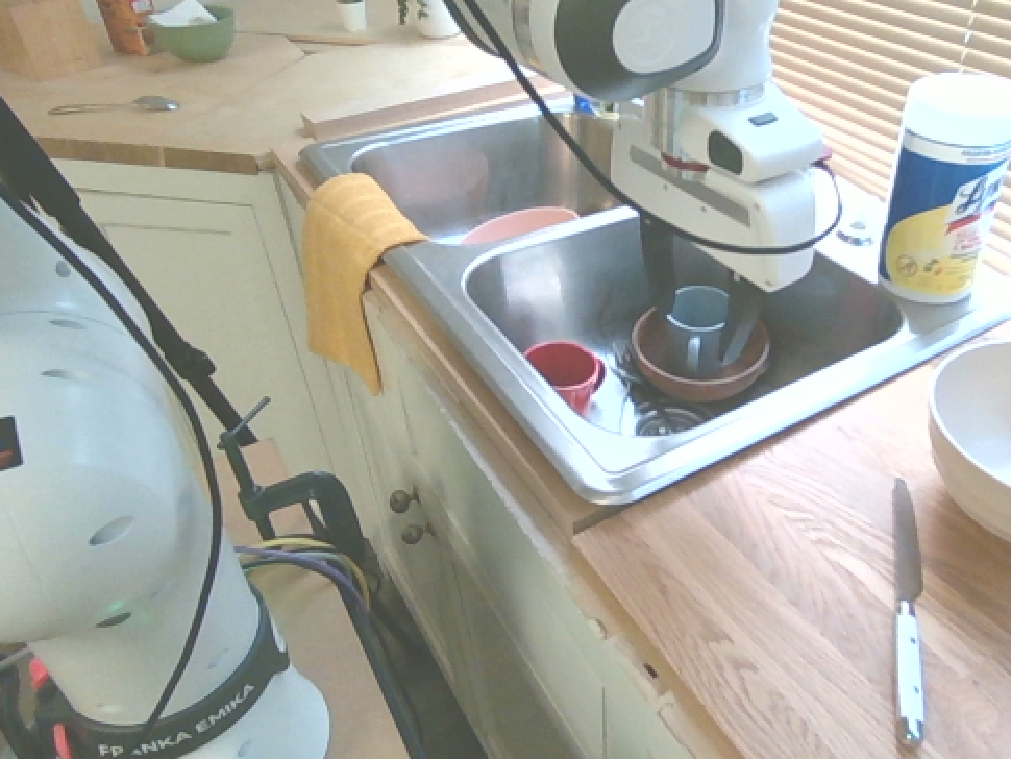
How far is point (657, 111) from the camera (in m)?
0.549
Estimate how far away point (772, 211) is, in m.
0.523
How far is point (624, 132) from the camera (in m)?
0.639
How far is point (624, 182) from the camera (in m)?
0.666
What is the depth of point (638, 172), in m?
0.643
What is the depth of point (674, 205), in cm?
61.9
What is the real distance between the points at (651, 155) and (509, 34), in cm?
16.7
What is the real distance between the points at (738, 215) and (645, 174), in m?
0.106
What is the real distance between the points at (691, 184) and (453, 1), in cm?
19.9
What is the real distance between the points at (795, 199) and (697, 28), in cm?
12.6
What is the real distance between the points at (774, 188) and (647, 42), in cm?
12.7
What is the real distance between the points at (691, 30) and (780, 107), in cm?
10.5
